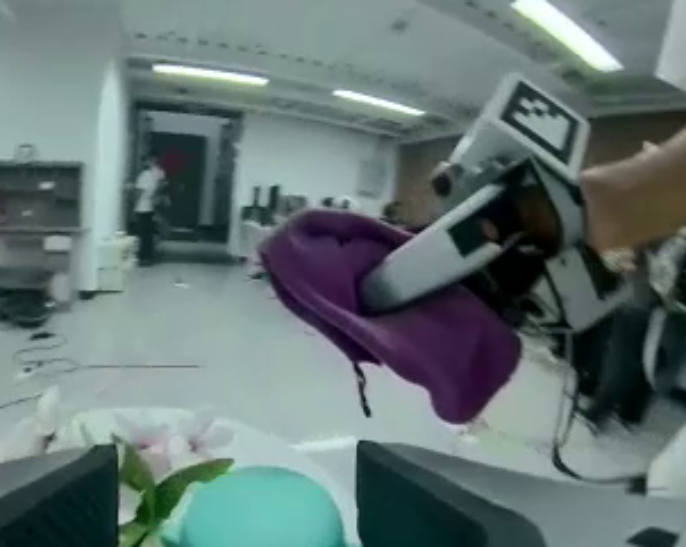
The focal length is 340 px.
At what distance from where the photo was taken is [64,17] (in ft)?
6.61

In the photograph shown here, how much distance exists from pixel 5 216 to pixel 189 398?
8.036 ft

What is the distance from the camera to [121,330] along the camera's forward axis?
7.140 ft

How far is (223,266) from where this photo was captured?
4.93 metres

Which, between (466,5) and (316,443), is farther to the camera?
(466,5)

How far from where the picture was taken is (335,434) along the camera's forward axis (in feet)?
5.36

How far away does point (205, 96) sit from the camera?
447.2 cm

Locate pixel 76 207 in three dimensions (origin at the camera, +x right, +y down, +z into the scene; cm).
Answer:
(-230.3, -61.3, 238.4)

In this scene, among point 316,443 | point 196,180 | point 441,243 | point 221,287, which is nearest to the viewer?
point 441,243

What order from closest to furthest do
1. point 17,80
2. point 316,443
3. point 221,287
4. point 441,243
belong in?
point 441,243, point 316,443, point 17,80, point 221,287

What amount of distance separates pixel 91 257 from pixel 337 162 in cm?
438.4

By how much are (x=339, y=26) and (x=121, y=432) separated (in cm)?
383.8

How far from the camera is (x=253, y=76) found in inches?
138.59

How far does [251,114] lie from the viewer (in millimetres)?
5040

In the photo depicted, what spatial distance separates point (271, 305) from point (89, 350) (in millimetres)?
1924

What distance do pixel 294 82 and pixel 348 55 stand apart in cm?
104.4

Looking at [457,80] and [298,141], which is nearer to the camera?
[457,80]

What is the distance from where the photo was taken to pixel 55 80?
2117mm

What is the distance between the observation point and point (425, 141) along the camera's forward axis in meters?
5.89

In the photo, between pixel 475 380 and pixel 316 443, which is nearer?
pixel 475 380

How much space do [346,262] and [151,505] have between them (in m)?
0.20

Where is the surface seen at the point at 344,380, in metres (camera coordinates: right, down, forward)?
(0.024, 0.691, 2.214)

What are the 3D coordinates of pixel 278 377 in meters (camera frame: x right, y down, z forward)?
(-0.384, 0.657, 2.071)
